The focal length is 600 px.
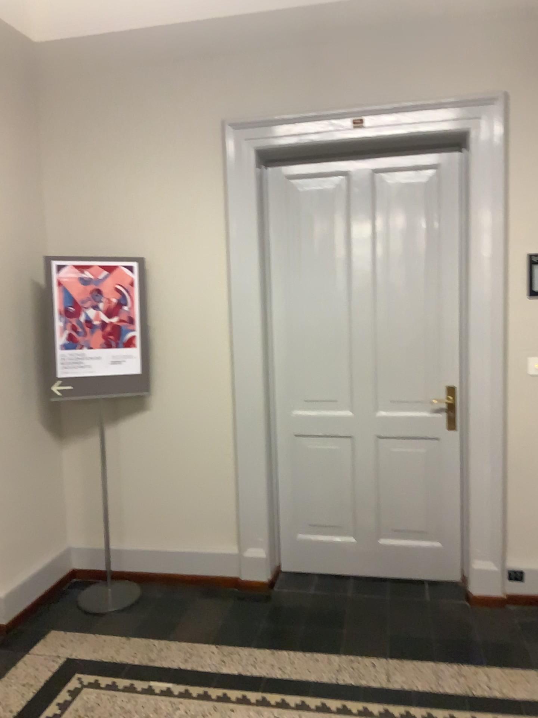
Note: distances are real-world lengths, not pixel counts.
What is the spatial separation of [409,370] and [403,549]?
1.00 m

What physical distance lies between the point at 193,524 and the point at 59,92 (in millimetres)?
2499

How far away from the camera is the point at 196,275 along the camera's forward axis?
10.6ft

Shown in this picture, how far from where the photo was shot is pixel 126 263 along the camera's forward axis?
3.15 m

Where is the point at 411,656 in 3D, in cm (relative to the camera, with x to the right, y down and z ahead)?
(62, 132, 259)

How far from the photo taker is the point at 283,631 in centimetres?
281

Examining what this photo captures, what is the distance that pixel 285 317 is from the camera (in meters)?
3.32

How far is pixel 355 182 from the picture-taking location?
10.4 ft

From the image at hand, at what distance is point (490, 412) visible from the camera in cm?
295

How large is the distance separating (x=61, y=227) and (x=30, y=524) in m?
1.62

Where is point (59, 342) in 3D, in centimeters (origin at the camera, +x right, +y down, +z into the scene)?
(-108, -5, 308)

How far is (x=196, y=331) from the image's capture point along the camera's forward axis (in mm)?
3248

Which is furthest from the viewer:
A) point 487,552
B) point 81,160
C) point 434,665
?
point 81,160

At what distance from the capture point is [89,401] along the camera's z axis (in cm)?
339

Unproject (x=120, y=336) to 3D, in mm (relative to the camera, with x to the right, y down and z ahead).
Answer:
(-776, -77, 3152)

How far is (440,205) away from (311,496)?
1.73 meters

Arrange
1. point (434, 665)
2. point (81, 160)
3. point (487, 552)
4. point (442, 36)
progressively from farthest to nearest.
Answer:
point (81, 160) > point (487, 552) > point (442, 36) > point (434, 665)

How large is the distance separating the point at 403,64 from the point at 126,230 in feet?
5.42

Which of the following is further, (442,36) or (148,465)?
(148,465)

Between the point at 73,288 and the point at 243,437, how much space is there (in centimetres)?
117

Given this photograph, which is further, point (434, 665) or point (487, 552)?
point (487, 552)

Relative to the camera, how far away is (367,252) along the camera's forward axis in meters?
3.20

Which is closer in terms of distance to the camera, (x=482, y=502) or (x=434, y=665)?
(x=434, y=665)
